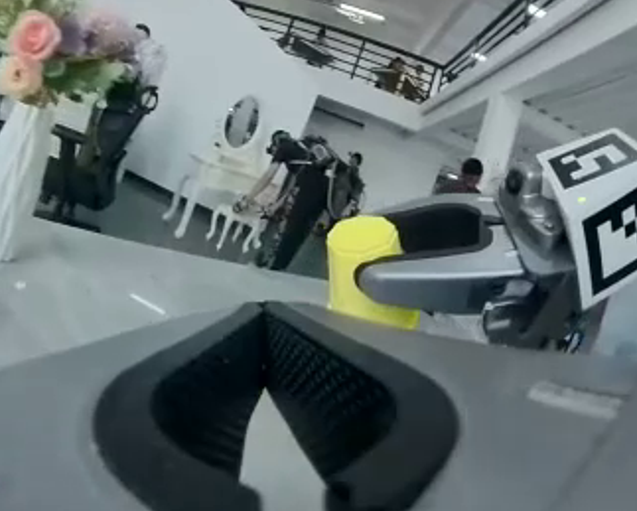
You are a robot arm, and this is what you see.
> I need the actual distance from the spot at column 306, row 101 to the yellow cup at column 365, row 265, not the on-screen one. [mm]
About 3574 mm.
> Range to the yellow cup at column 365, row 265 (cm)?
Close to 19.4 cm.
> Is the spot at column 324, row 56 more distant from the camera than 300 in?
No.
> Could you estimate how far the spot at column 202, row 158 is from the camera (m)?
Somewhere near 2.398 m.
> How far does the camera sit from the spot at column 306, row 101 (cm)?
I'd say 326.0 cm.
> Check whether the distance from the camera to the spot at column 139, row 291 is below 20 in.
Yes.
